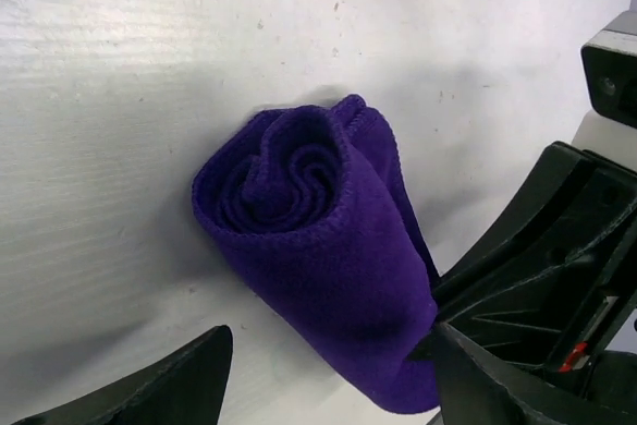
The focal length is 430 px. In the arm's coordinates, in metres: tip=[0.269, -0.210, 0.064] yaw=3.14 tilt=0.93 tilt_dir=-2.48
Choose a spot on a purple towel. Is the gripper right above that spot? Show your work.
Purple towel: at (301, 201)
Where the gripper would land: (313, 320)
Error right in the picture ≈ 0.006 m (measured in the arm's xy plane; from this camera angle, the point appears left of the landing spot)
Error up in the picture ≈ 0.042 m
Picture right, in the arm's axes = (cos(yaw), sin(yaw)) = (cos(3.14), sin(3.14)) = (-1.000, 0.002)
Picture up, in the arm's axes = (-sin(yaw), cos(yaw)) = (-0.002, -1.000)
Move = error right × picture right + error up × picture up = 0.006 × (-1.000, 0.002) + 0.042 × (-0.002, -1.000) = (-0.006, -0.042) m
New position = tip + move = (0.269, -0.210) + (-0.006, -0.042) = (0.263, -0.252) m
Length of the move = √((-0.006)² + (-0.042)²) = 0.042 m
Lined up (within 0.02 m)? 0.042 ≥ 0.02, so no
